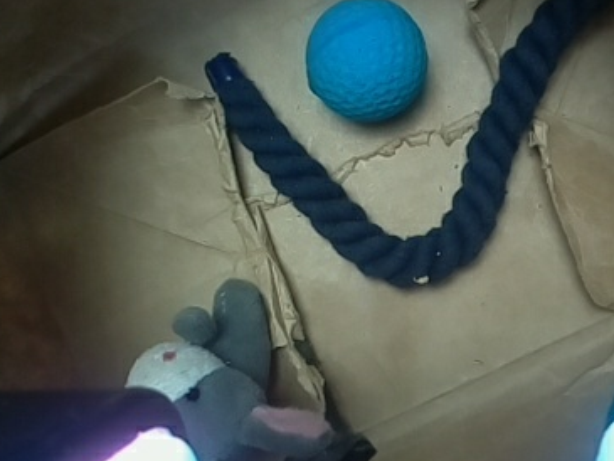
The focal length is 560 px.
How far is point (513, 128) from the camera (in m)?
0.190
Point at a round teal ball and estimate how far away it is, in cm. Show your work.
Position in the image: (365, 56)
Edge pixels: (307, 59), (426, 59)
Size in pixels = 426 − 307 = 119 px
Physical size ≈ 3.9 cm
Depth = focal length × physical size ÷ size in pixels = 560 × 3.9 ÷ 119 = 18.4 cm
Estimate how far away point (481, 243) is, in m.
0.197
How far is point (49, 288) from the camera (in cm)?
21.1
